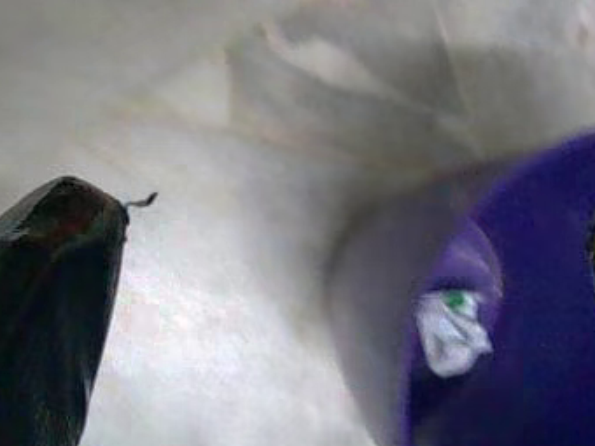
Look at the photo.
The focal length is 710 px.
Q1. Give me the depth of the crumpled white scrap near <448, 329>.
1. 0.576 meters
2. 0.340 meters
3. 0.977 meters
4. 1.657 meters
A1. 1

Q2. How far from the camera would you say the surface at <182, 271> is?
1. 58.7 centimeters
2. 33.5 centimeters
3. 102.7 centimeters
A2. 1

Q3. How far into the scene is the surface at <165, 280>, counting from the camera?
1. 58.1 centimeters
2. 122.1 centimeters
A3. 1

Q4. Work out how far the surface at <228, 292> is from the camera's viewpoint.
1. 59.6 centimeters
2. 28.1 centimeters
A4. 1

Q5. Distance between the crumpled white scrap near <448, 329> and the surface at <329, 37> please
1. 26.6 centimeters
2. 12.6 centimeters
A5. 1

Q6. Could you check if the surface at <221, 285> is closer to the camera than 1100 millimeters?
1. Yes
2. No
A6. 1

